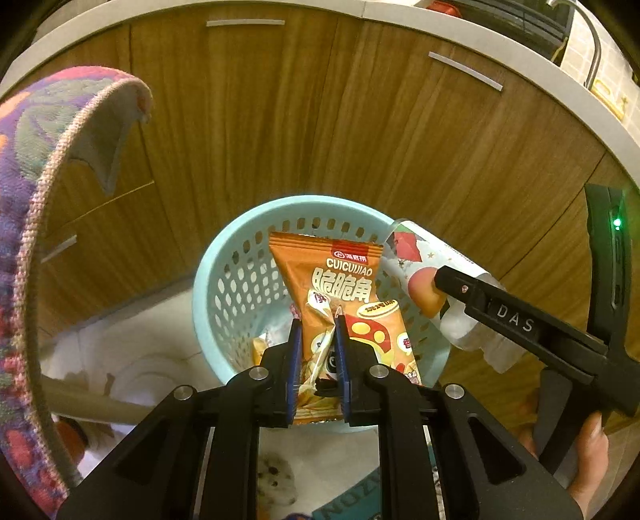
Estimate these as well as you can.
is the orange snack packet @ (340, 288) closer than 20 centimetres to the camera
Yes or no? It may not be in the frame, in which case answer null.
yes
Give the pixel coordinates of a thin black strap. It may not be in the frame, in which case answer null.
null
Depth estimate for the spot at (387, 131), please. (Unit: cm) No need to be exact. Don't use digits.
forty-five centimetres
